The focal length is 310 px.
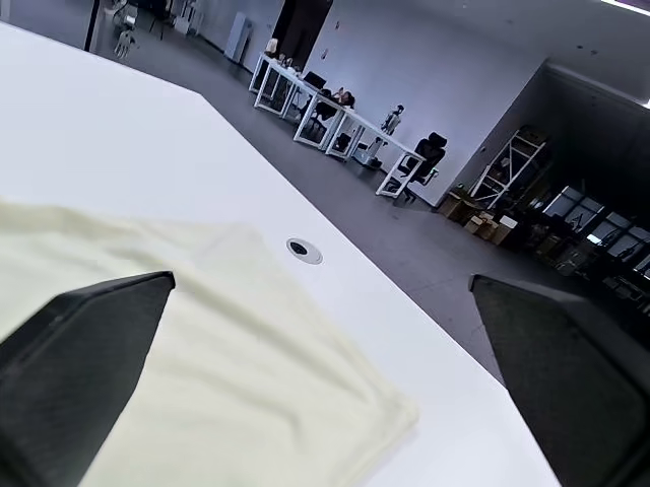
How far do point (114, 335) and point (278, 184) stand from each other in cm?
58.9

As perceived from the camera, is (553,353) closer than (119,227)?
Yes

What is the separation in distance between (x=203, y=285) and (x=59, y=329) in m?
0.250

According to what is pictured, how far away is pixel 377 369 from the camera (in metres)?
0.317

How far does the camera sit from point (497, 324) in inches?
3.38

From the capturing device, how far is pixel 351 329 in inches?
13.88

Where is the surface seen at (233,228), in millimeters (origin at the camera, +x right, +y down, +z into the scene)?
(-121, -42, 407)

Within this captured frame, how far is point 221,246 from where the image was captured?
0.364 meters

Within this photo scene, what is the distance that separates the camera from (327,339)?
1.047ft

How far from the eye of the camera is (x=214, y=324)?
26.6 centimetres

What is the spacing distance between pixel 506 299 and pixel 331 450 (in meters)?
0.197

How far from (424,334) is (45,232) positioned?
42.0 centimetres

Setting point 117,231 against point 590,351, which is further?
point 117,231

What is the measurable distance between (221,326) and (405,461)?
0.613 feet

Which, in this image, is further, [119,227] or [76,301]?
[119,227]

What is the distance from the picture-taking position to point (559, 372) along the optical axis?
0.062 metres

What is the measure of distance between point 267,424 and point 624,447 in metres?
0.210

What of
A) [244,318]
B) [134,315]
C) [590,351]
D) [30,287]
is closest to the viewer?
[590,351]

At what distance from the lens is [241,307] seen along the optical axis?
29.7 cm

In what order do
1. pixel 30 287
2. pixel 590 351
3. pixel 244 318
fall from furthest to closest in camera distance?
pixel 244 318
pixel 30 287
pixel 590 351

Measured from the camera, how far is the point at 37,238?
0.246m

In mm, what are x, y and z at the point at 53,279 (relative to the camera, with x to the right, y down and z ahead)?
(-199, 14, 225)

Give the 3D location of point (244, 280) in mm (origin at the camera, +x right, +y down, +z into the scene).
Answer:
(-87, 21, 333)
